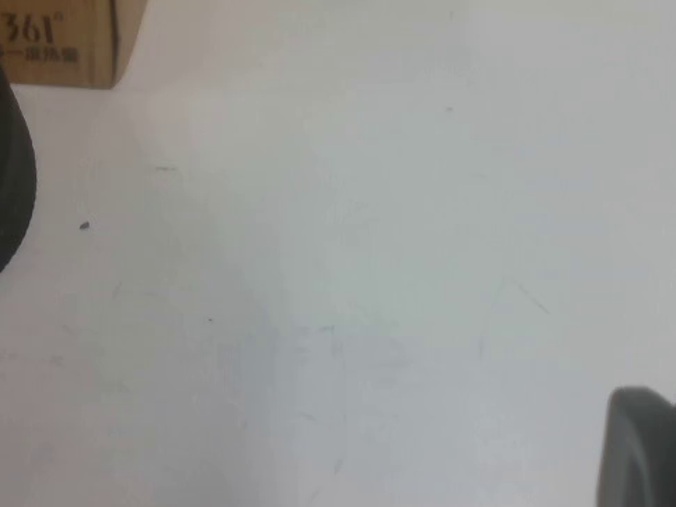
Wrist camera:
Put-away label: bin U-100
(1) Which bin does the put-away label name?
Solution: The label names bin U-100.
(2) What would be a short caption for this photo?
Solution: A mostly bare, scuffed white surface
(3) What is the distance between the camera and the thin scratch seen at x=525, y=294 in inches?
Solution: 10.9 inches
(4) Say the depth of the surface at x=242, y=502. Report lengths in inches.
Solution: 7.8 inches
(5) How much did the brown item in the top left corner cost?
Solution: The photo doesn't show a price, so I can't tell what it cost.
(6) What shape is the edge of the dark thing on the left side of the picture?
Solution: Its visible edge is a smooth, rounded curve.
